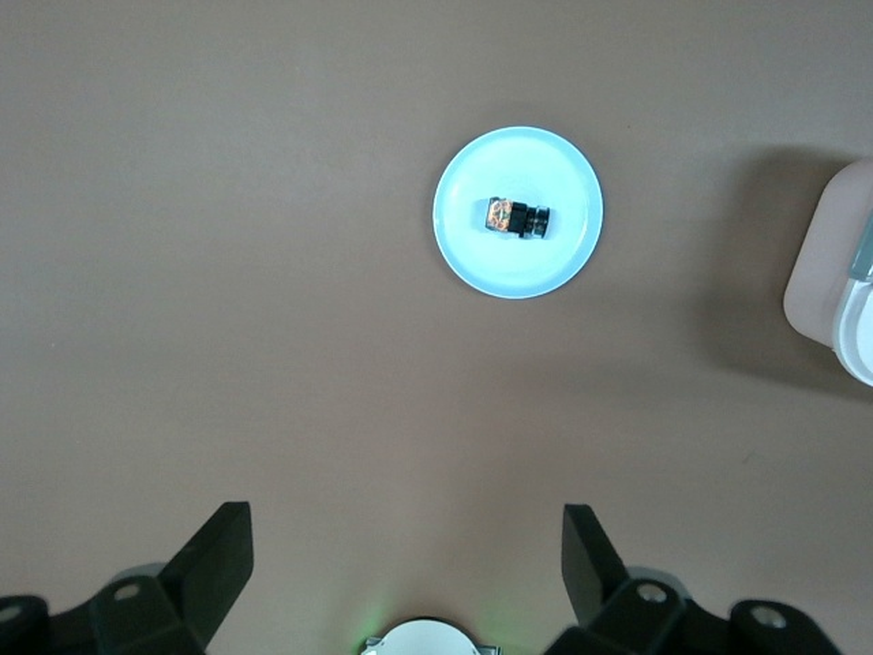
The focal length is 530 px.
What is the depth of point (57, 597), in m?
0.75
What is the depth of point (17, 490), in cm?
72.0
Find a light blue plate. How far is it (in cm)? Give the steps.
Location: (525, 164)
Edges: (518, 127), (518, 298)
Size in pixels = 298 − 127 = 171 px
Actual size ≈ 18.5 cm
Depth = focal length × actual size ÷ size in pixels = 530 × 18.5 ÷ 171 = 57.3 cm
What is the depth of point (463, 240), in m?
0.60
